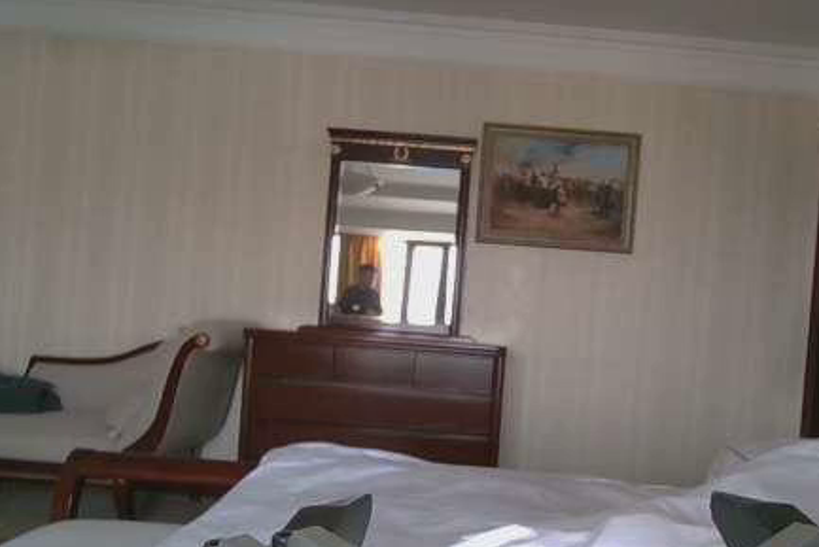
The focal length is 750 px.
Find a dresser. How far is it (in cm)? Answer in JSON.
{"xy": [413, 394], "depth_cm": 325.7}
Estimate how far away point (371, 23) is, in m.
3.681
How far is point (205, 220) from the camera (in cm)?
367.7
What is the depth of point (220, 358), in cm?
320.7
